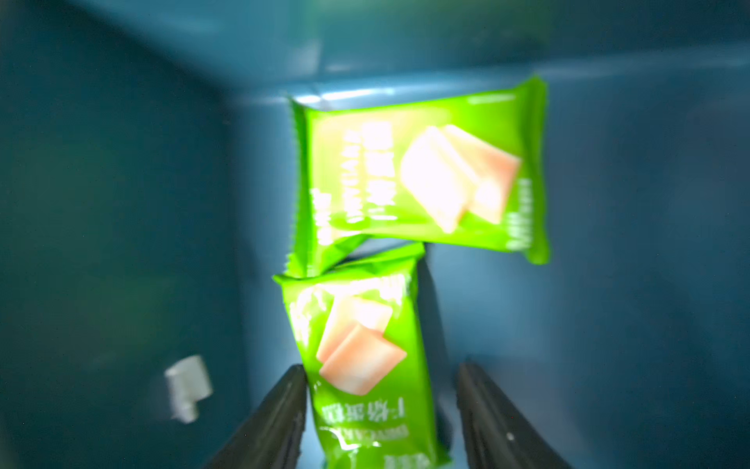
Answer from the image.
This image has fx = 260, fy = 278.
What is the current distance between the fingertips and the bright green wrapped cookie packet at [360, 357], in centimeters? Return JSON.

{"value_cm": 2.0}

